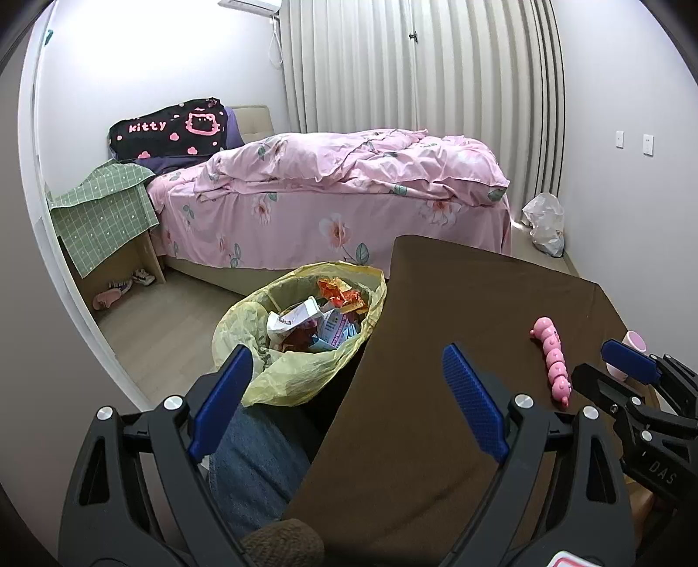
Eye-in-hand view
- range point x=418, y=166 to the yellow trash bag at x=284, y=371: 57.9 centimeters.
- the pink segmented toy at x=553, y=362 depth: 25.5 centimeters.
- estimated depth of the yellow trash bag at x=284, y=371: 29.1 centimeters.
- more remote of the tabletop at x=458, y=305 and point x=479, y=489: The tabletop at x=458, y=305.
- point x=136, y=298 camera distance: 132.1 centimeters.
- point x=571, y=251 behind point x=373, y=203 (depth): 66.5 centimeters.
